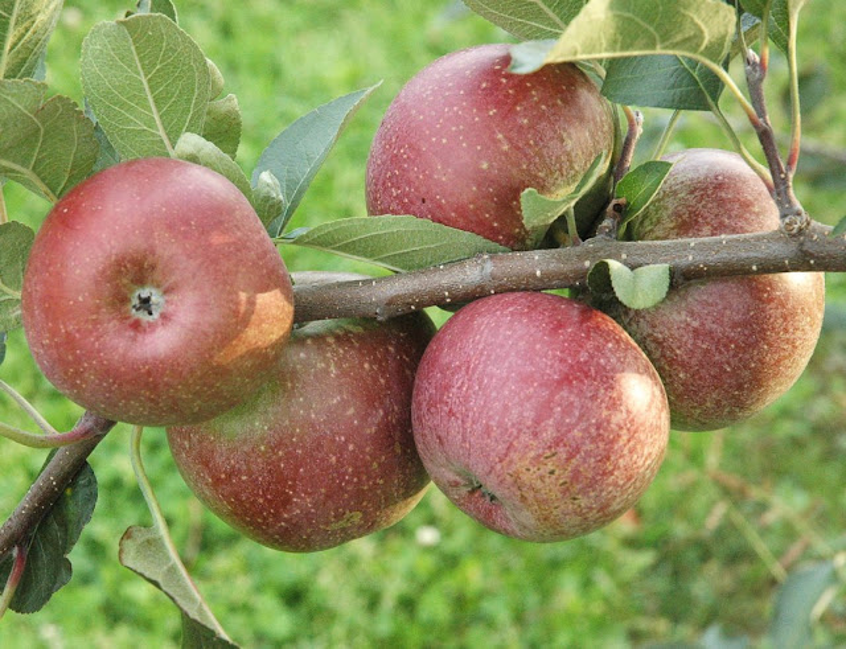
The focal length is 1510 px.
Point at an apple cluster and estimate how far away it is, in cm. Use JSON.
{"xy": [406, 382], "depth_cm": 43.3}
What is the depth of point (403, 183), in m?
0.43
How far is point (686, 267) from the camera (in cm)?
40.2
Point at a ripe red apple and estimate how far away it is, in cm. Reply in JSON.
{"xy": [729, 313], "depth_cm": 41.8}
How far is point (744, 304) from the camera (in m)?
0.42
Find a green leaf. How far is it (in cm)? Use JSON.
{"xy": [393, 242], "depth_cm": 40.8}
